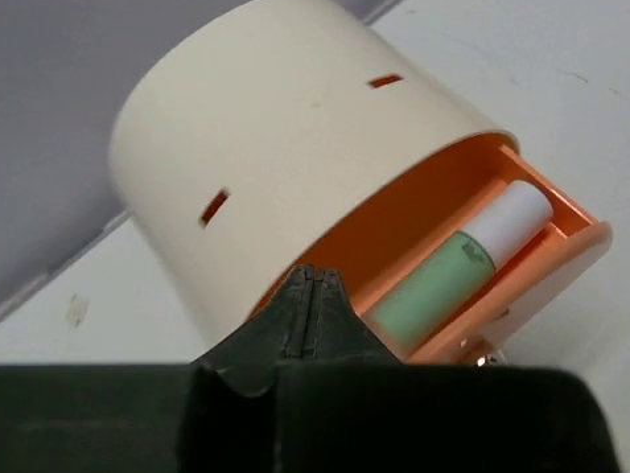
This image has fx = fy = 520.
**Question:** how about the spot at pixel (309, 60), is it farther than 100 millimetres from the camera
(yes/no)
**Answer:** yes

**Question:** So how far away from us is the spot at pixel (112, 325) in this picture, in mm?
**Answer:** 528

**Question:** distance the mint-green bottle at (431, 288) and the spot at pixel (225, 307)
Give it in mm.
**Answer:** 104

**Question:** Report the depth value at the spot at pixel (93, 213). Give it in mm.
**Answer:** 579

**Question:** What's the depth to the mint-green bottle at (431, 288), in mm?
**Answer:** 263

**Question:** What's the depth of the spot at pixel (435, 227) in this frame, in mm?
**Answer:** 301

